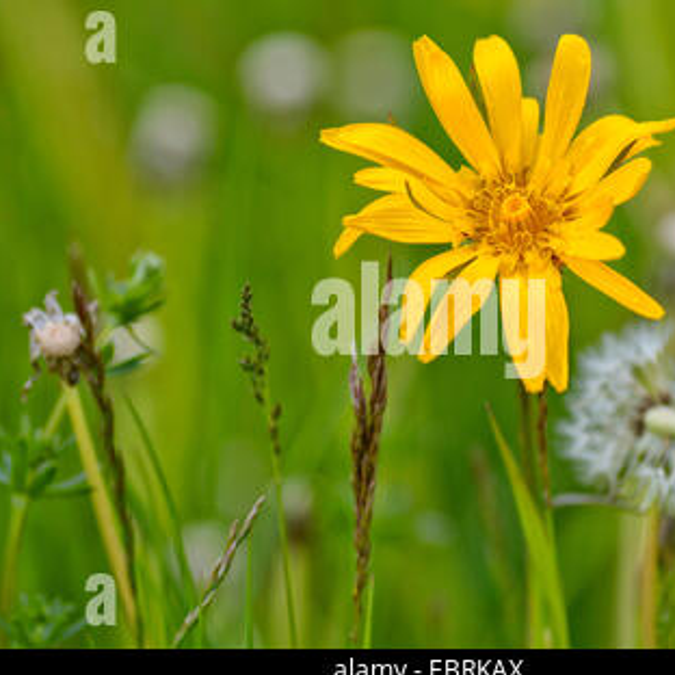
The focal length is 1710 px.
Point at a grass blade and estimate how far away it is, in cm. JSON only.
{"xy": [535, 541], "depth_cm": 25.6}
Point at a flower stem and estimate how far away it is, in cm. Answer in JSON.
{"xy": [102, 505], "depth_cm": 26.2}
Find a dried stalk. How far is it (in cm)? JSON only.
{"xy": [368, 457], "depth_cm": 23.4}
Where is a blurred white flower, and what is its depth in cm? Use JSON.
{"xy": [669, 425], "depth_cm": 27.1}
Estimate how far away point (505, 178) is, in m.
0.25
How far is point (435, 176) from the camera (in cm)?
24.1
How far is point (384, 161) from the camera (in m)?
0.23
